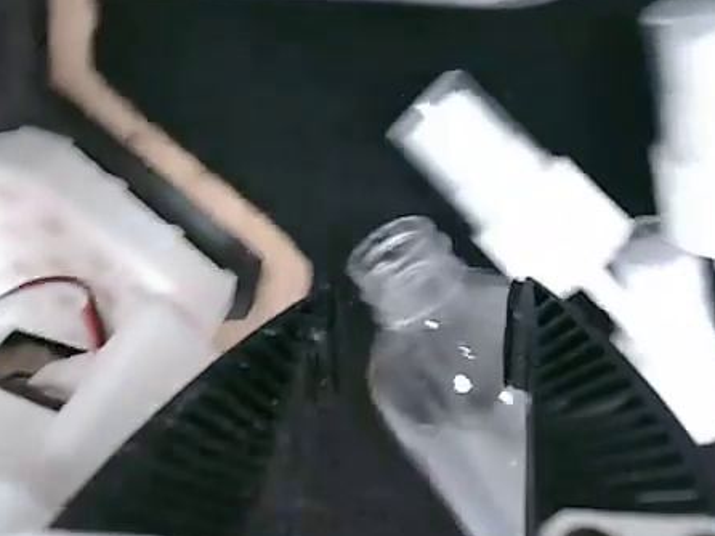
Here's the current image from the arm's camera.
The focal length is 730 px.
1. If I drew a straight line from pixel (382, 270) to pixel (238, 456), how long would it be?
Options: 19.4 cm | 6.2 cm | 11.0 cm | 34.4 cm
6.2 cm
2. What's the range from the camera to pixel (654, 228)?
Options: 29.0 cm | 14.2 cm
14.2 cm
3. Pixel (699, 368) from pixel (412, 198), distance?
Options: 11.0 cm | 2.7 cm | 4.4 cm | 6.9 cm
6.9 cm
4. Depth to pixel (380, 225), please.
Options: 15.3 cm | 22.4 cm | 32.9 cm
15.3 cm
